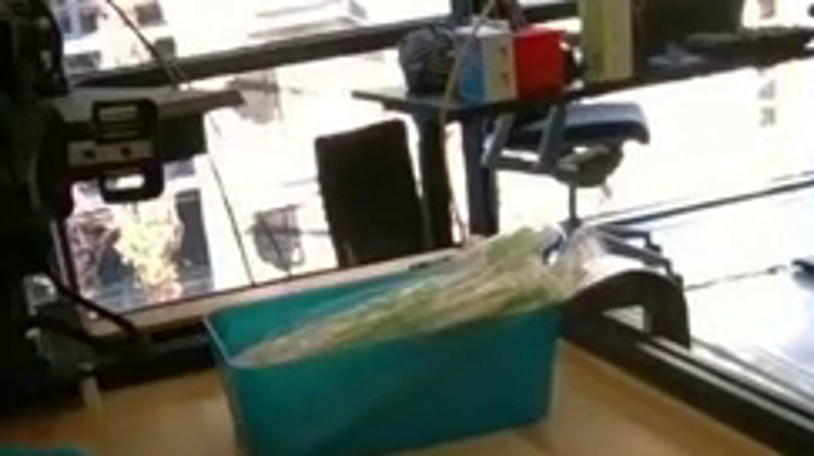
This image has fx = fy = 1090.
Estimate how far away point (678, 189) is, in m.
4.060
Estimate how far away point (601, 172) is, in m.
3.406
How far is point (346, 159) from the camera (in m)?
3.554
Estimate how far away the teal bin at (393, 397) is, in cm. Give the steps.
Actual span ≈ 17.9 cm
Edges: (229, 397), (558, 331)
Span in pixels = √((558 - 229)² + (397 - 331)²) = 336 px
Distance from the camera = focal length × actual span / span in pixels = 1090 × 17.9 / 336 = 58.1 cm
